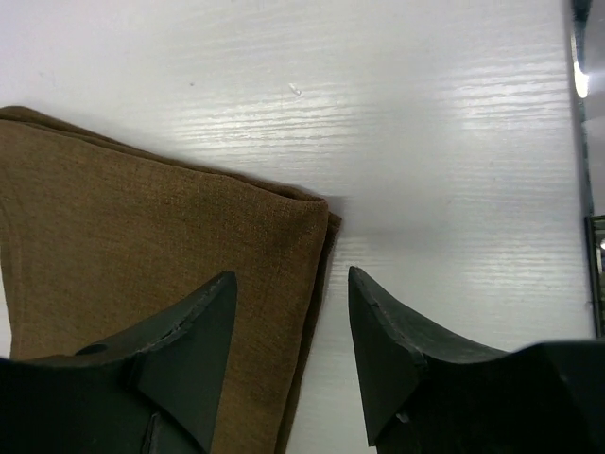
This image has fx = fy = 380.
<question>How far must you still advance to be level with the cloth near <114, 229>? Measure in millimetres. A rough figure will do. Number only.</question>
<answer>75</answer>
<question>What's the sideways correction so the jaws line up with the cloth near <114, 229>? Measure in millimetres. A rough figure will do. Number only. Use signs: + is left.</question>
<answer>118</answer>
